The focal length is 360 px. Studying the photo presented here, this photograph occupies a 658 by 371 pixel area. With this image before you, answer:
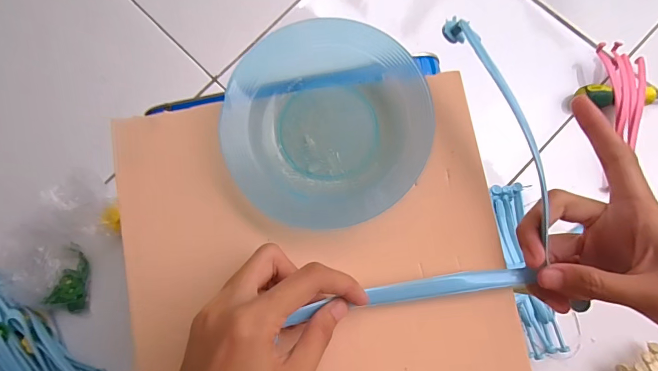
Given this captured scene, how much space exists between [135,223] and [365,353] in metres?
0.172

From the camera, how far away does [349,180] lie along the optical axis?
23.2 cm

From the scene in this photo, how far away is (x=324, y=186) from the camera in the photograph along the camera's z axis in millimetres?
234

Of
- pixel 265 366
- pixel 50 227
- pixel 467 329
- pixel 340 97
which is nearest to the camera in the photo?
pixel 265 366

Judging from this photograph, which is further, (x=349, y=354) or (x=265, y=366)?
(x=349, y=354)

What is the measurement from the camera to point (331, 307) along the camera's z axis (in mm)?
207

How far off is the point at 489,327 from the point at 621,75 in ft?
1.406

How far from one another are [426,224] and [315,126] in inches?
3.88

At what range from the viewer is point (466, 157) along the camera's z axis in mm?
234

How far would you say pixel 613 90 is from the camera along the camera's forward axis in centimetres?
44.7

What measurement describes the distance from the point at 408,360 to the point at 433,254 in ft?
0.218

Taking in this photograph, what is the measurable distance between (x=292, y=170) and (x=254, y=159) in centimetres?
2.6

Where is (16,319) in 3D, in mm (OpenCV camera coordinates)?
(-364, 155, 425)

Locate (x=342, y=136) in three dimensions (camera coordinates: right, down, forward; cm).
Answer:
(0.9, -3.4, 24.3)

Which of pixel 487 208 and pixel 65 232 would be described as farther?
pixel 65 232

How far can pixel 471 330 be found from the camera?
21.9 centimetres

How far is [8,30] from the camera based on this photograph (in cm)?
70.9

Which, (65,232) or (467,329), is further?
(65,232)

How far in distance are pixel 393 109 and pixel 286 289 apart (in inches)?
5.33

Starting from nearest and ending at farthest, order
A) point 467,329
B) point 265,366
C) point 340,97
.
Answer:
point 265,366, point 467,329, point 340,97

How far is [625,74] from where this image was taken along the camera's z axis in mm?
452

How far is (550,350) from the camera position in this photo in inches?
16.47

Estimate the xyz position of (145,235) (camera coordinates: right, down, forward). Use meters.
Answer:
(-0.123, 0.033, 0.242)
